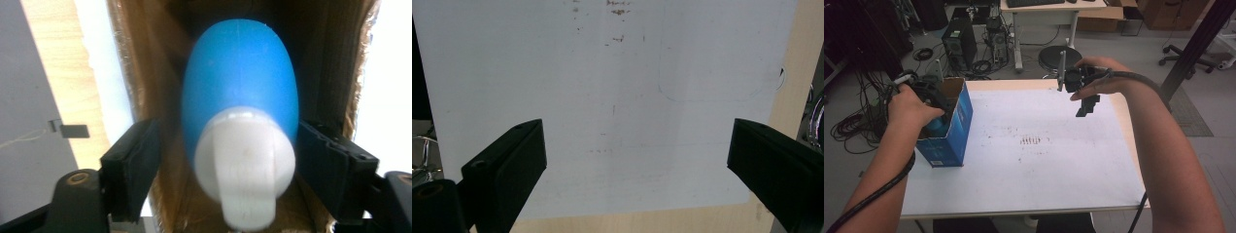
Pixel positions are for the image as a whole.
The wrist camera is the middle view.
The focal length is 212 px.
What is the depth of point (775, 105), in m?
0.378
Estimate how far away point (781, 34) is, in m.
0.319
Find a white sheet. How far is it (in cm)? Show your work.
Position in the image: (616, 97)
Edge pixels: (432, 109), (769, 109)
Size in pixels = 769 - 432 = 337 px
Real size ~ 50.4 cm
Distance from the camera = focal length * real size / size in pixels = 212 * 50.4 / 337 = 31.7 cm
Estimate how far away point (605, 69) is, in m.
0.290
